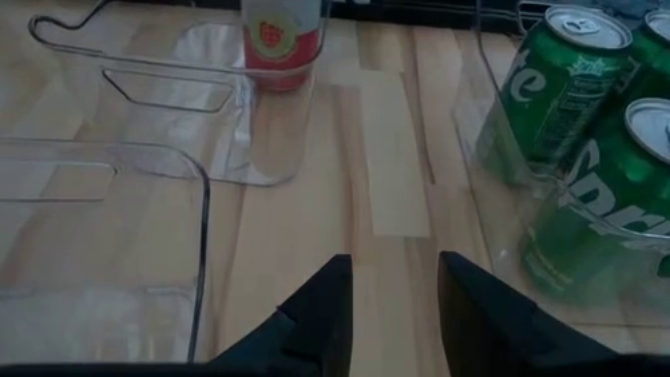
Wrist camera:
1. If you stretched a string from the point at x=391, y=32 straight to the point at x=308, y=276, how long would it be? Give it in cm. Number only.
33.0
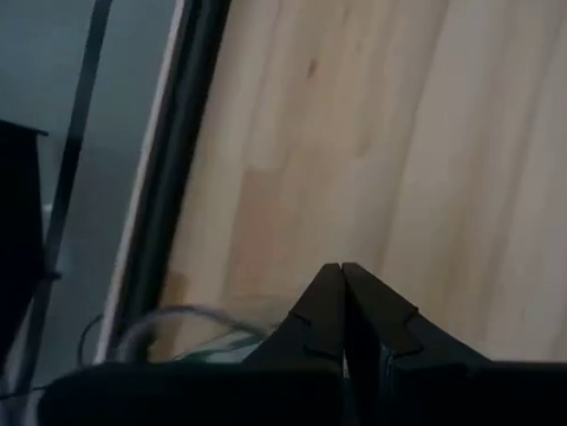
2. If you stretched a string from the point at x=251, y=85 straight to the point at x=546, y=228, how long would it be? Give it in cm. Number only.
17.9
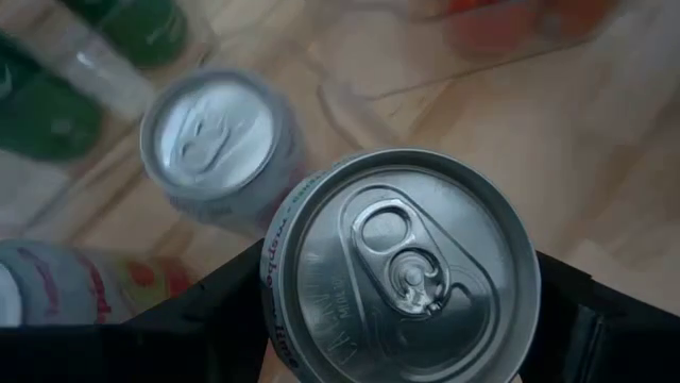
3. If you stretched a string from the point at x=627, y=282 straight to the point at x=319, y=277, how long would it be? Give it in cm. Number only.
26.4
